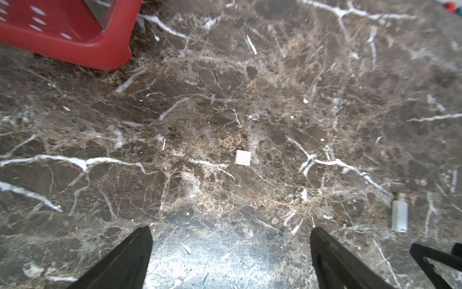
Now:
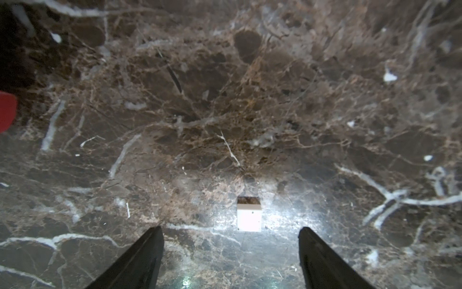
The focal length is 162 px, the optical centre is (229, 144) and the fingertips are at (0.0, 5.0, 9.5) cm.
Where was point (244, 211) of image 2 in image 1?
[241, 151]
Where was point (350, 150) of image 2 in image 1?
[292, 129]
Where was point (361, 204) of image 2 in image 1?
[297, 160]
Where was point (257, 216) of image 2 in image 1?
[248, 155]
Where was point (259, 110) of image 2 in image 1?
[253, 101]
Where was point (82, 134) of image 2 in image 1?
[150, 89]
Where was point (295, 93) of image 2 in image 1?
[269, 97]
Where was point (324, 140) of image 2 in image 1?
[281, 122]
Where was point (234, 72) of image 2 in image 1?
[244, 81]
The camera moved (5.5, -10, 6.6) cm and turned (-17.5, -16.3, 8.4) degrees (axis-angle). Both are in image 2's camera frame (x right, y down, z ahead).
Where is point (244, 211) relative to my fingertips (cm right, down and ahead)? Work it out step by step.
Match in image 1: (241, 151)
Lens distortion: small
With the camera's turn undone = (241, 151) rotated by (17.5, 16.3, -8.4) degrees = (288, 93)
Disparity in y = 93 − 211 = -118 px
Pixels from centre = 93 − 144 = -51 px
Depth = (focal length × move down − pixels from centre × move ahead) / disparity = (162 × (-10) − (-51) × 6.6) / (-118) = (-1620 − (-336.6)) / (-118) = -1283.4 / (-118) = 10.9 cm
Right of the camera ≈ 1.1 cm
Down from the camera ≈ 4.2 cm
From the fingertips = (right, down, depth) − fingertips = (1.1, 4.2, 10.9) − (0.0, 5.0, 9.5) = (1.1, -0.8, 1.4) cm
Between the fingers? no
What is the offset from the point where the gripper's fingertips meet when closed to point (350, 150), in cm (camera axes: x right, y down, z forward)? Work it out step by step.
Match in image 1: (292, 129)
Lens distortion: small
With the camera's turn undone = (292, 129) rotated by (17.5, 16.3, -8.4) degrees = (356, 51)
Disparity in y = 51 − 150 = -99 px
Pixels from centre = 51 − 144 = -93 px
Depth = (focal length × move down − pixels from centre × move ahead) / disparity = (162 × (-10) − (-93) × 6.6) / (-99) = (-1620 − (-613.8)) / (-99) = -1006.2 / (-99) = 10.2 cm
Right of the camera = (x − centre x) × depth / focal length = (350 − 229) × 10.2 / 162 = 7.6 cm
Down from the camera = (y − centre y) × depth / focal length = (150 − 144) × 10.2 / 162 = 0.4 cm
From the fingertips = (right, down, depth) − fingertips = (7.6, 0.4, 10.2) − (0.0, 5.0, 9.5) = (7.6, -4.6, 0.7) cm
Between the fingers? no
